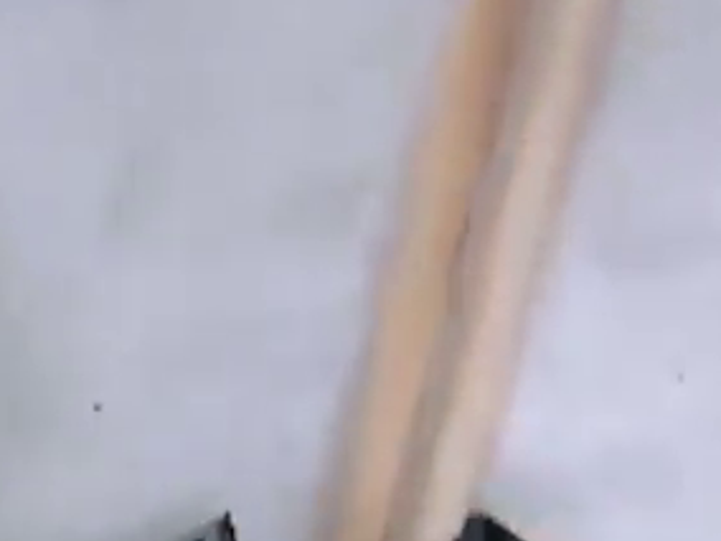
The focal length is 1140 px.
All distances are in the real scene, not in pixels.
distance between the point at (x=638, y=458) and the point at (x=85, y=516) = 6.8 cm.
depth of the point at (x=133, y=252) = 13.3 cm.
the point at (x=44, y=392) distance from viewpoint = 13.7 cm.
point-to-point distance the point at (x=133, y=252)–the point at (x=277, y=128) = 2.2 cm.
